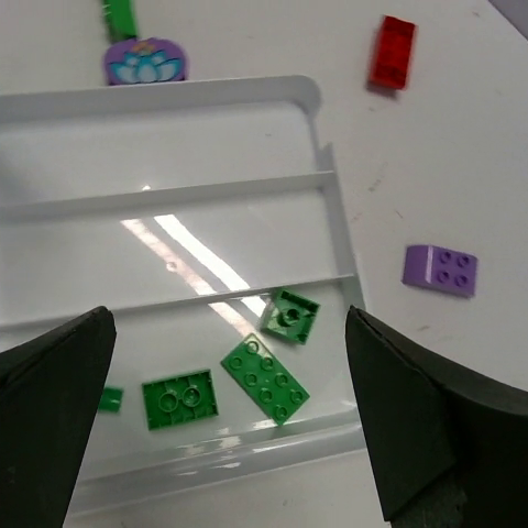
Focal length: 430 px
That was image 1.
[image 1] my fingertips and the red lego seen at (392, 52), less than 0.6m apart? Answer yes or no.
Yes
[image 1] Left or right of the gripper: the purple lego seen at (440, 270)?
right
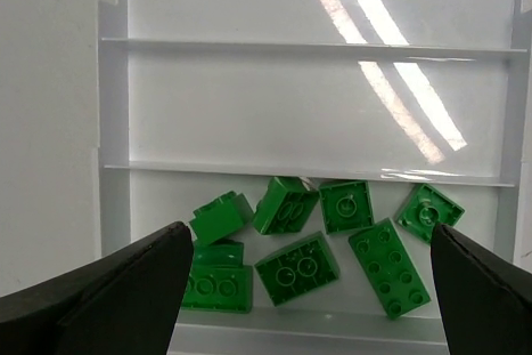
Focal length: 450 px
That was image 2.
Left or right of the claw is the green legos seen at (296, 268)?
left
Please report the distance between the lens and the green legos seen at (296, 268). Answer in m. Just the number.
0.299
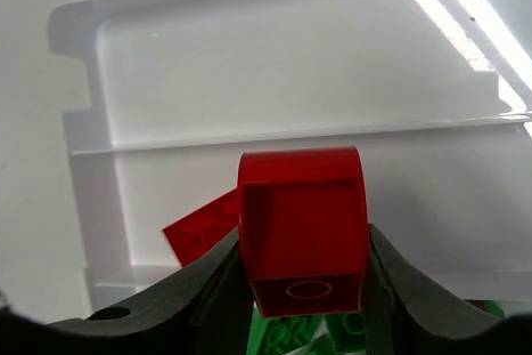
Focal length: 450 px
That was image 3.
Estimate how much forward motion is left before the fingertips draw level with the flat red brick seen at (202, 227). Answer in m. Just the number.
0.057
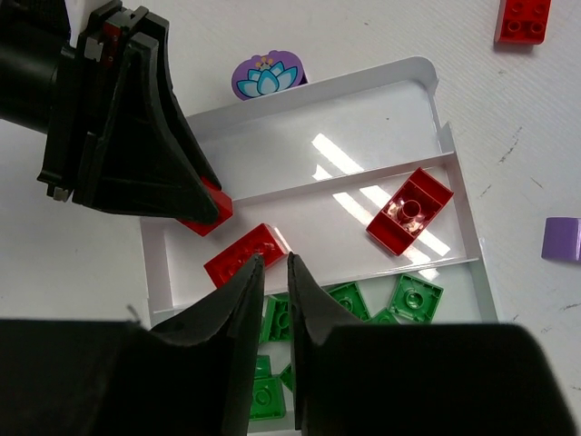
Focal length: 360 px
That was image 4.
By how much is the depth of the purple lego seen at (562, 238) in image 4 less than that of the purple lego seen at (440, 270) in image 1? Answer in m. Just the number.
0.082
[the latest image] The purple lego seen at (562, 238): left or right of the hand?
right
